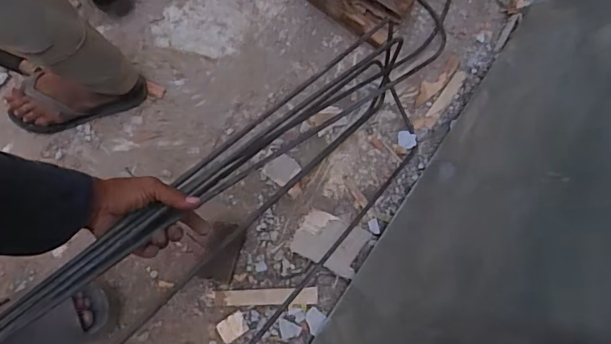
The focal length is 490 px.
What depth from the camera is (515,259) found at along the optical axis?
3.324 ft

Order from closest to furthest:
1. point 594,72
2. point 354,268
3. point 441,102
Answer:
point 354,268 < point 441,102 < point 594,72

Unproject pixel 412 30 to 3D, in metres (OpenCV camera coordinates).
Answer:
(0.229, -0.303, 1.046)

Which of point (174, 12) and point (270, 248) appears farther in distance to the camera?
point (174, 12)

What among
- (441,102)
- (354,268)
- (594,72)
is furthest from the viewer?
(594,72)

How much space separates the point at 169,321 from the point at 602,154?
997 millimetres

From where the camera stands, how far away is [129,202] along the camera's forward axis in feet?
1.740

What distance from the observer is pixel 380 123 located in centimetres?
98.4

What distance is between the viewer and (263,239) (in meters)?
0.907

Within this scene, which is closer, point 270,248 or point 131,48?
point 270,248

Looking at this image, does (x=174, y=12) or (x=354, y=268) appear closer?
(x=354, y=268)

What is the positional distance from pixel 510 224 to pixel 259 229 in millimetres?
523

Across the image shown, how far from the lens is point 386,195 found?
37.24 inches

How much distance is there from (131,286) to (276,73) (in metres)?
0.490

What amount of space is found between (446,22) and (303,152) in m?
0.424

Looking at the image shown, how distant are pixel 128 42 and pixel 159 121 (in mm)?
202

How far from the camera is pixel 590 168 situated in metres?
1.112

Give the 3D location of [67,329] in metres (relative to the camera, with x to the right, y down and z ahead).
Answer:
(-0.401, 0.265, 0.824)

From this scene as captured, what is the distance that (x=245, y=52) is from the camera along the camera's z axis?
40.18 inches

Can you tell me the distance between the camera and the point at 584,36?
1107 millimetres

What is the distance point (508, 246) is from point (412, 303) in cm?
23.8

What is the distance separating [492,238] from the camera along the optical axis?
3.397ft

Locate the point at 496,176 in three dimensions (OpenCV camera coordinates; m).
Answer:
(0.392, 0.009, 1.006)
